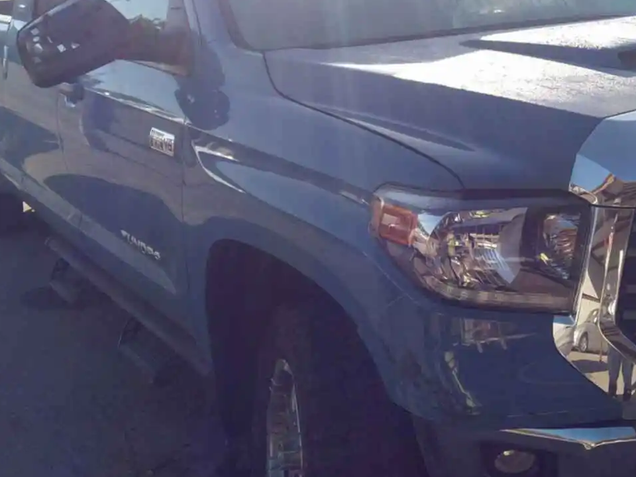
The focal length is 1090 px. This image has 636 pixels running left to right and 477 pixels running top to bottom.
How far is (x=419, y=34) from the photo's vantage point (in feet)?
11.3

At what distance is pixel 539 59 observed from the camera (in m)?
2.88

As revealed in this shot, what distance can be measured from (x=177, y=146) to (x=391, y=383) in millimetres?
1299

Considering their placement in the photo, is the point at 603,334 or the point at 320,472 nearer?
the point at 603,334

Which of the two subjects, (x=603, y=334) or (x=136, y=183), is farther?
(x=136, y=183)

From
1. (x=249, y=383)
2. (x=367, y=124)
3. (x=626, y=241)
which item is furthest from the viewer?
(x=249, y=383)

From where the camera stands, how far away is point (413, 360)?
2386 mm

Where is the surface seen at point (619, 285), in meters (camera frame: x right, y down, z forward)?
(0.63, 0.10, 2.26)

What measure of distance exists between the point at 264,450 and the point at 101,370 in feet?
6.86

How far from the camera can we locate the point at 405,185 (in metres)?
2.44

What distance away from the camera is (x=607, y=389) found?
2.27 m

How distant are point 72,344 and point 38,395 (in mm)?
622

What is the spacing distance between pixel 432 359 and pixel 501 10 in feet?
5.62

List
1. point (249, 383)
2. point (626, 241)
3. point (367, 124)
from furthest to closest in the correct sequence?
point (249, 383), point (367, 124), point (626, 241)

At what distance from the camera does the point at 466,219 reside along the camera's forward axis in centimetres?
235

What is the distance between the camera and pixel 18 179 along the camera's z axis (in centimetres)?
566

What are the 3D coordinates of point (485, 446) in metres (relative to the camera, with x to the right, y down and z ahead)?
(0.36, 0.45, 2.36)

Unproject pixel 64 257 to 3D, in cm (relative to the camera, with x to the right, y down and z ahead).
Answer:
(-112, 8, 500)

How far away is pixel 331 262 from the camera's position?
2.64 meters

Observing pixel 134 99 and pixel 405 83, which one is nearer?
pixel 405 83

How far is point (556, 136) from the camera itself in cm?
236

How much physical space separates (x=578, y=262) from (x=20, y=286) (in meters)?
4.63

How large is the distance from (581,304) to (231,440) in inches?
64.6
